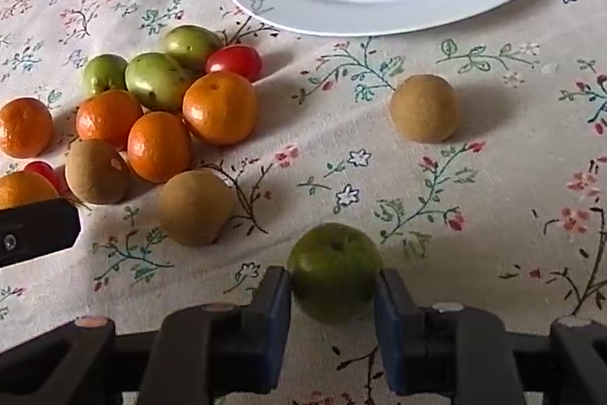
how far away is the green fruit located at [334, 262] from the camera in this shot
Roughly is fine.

about 14 centimeters

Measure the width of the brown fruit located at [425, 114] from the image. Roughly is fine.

about 3 centimeters

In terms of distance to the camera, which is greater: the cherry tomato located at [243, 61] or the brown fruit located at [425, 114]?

the cherry tomato

